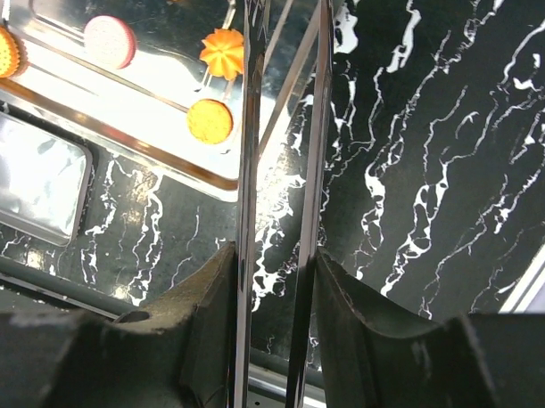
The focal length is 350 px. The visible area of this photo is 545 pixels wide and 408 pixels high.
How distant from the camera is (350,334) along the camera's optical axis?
6.7 centimetres

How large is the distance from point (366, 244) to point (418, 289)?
77 mm

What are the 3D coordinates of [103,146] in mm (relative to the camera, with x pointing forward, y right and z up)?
(347, -167, 57)

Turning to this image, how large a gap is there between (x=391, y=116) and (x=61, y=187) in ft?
1.135

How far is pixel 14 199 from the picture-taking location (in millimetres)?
389

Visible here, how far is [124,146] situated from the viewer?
345 mm

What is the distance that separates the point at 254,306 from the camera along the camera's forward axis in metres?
0.396

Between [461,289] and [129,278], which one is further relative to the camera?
[129,278]

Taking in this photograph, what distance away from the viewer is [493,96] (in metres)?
0.302

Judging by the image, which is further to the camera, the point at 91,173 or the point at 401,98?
the point at 91,173

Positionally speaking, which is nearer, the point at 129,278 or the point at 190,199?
the point at 190,199

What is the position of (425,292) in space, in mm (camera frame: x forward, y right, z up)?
(366, 162, -94)

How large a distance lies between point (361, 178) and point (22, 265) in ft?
1.337

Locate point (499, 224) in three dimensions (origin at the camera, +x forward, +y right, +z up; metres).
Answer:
(0.335, 0.223, -0.021)

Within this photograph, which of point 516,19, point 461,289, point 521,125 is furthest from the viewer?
point 461,289

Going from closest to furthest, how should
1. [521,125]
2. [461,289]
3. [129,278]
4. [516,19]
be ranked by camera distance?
[516,19], [521,125], [461,289], [129,278]

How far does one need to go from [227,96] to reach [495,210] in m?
0.279

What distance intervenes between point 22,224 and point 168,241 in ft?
0.559

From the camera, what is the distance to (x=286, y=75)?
31.7cm

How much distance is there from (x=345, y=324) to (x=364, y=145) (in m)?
0.278

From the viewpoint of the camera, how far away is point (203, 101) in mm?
326

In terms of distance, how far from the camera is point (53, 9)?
1.061 ft

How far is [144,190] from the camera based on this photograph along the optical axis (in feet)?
1.208
